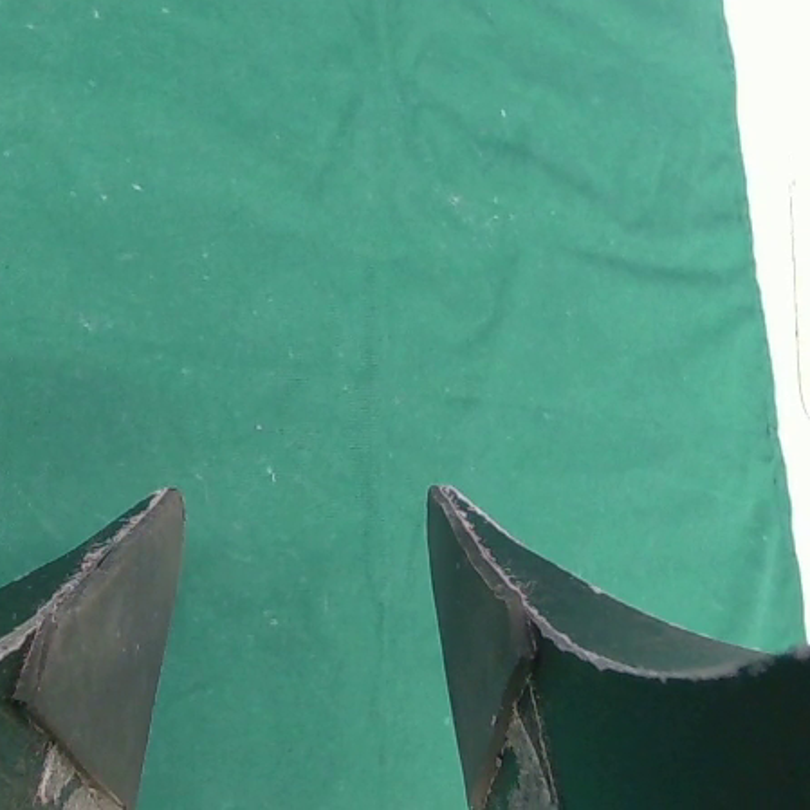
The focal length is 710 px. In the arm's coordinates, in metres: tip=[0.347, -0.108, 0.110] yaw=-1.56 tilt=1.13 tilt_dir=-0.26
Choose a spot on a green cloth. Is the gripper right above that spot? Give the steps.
Green cloth: pixel (300, 237)
Going straight down, the gripper lands at: (172, 514)
Offset right in the picture ≈ 0.044 m
Offset up in the picture ≈ 0.106 m
Picture right, in the arm's axes = (cos(yaw), sin(yaw)) = (cos(-1.56), sin(-1.56)) = (0.011, -1.000)
Picture up, in the arm's axes = (-sin(yaw), cos(yaw)) = (1.000, 0.011)
Move = offset right × picture right + offset up × picture up = 0.044 × (0.011, -1.000) + 0.106 × (1.000, 0.011) = (0.106, -0.043) m
New position = tip + move = (0.347, -0.108) + (0.106, -0.043) = (0.453, -0.151) m
Length of the move = √(0.106² + (-0.043)²) = 0.114 m
Lined up (within 0.02 m)? 0.114 ≥ 0.02, so no
